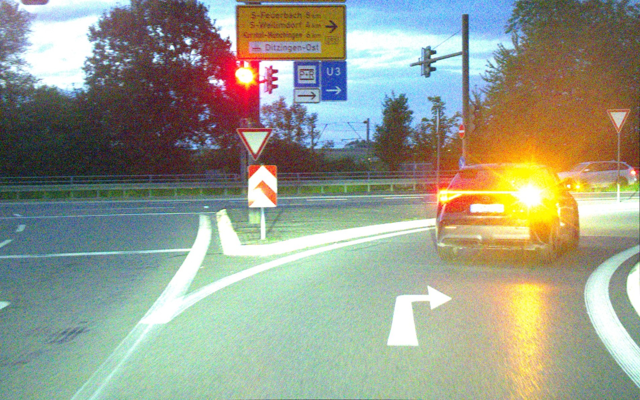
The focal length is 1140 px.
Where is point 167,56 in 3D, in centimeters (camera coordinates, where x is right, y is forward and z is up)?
(-853, 6480, 783)

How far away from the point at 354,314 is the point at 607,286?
15.1 ft

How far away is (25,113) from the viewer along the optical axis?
61788 millimetres

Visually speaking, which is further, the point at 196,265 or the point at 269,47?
the point at 269,47

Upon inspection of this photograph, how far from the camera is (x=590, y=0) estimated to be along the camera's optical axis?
73.6 metres

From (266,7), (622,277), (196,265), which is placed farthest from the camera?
(266,7)

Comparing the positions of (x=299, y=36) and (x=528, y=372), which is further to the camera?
(x=299, y=36)

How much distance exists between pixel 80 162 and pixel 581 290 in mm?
51019

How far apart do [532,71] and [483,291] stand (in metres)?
57.5

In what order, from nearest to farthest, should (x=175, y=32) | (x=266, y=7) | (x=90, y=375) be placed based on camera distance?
(x=90, y=375) → (x=266, y=7) → (x=175, y=32)

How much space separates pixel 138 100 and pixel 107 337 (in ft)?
173

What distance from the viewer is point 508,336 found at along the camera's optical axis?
35.3 feet

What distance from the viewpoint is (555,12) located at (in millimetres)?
71976

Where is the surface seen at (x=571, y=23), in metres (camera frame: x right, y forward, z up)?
(15.91, 71.58, 10.76)

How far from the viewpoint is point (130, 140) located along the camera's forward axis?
6393cm

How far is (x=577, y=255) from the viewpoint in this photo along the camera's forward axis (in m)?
20.0

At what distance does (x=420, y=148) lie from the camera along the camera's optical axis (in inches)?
2986

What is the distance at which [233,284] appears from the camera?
15.0 meters

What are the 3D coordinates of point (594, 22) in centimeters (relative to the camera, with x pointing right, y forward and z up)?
(1745, 7208, 1087)

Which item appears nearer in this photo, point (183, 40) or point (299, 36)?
point (299, 36)

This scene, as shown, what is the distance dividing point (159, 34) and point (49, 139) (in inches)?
326

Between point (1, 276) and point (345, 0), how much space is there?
11.8 meters

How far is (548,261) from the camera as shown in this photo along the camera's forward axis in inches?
690
